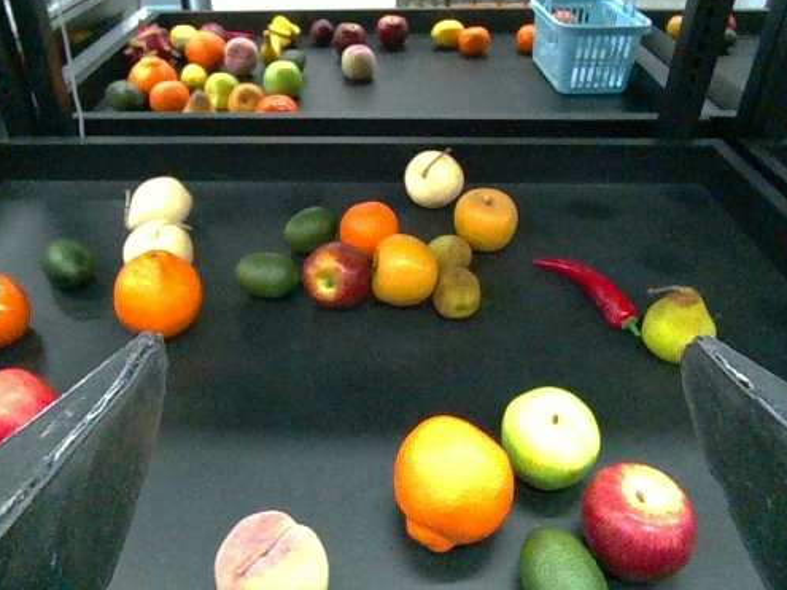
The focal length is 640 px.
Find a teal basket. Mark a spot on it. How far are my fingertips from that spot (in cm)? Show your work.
Where the fingertips would meet: at (417, 358), depth ≈ 10.0 cm
Teal basket: at (584, 56), depth ≈ 138.1 cm
Forward = object depth - fingertip depth = 138.1 - 10.0 = 128.1 cm
Right of the fingertips ≈ 46.6 cm
Down from the fingertips ≈ -37.1 cm
Distance = sqrt(forward^2 + right^2 + down^2) = sqrt(128.1^2 + 46.6^2 + (-37.1)^2) = 141.3 cm
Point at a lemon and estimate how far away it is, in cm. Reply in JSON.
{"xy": [447, 32], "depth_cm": 168.4}
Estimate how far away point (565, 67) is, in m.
1.39
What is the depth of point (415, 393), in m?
0.65
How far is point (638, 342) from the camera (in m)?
0.71
